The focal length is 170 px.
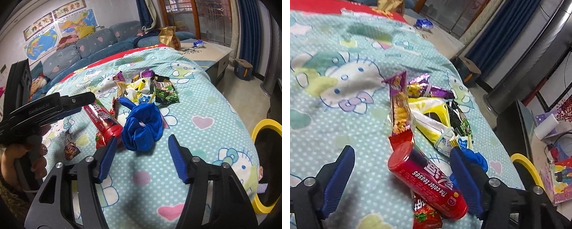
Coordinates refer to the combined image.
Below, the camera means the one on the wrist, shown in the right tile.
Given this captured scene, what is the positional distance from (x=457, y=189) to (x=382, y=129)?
0.344 feet

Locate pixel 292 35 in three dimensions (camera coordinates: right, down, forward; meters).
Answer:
(-0.214, -0.127, 0.169)

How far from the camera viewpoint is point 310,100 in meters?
0.140

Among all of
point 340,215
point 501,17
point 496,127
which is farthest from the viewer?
point 501,17

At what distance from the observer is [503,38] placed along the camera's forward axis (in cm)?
168.2

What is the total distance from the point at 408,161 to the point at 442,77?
0.729 feet

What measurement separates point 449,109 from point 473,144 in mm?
71

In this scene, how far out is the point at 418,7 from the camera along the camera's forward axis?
2023 millimetres

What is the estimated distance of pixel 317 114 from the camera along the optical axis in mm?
142

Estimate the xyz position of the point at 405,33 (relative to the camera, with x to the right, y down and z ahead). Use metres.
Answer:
(-0.057, -0.203, 0.373)

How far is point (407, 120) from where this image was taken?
194 millimetres

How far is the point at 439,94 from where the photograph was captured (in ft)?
0.801

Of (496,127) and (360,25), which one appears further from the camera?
(496,127)

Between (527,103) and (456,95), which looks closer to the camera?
(456,95)

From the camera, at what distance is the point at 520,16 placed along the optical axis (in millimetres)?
1483

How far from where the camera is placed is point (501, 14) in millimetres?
1564

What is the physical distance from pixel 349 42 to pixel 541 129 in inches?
47.54
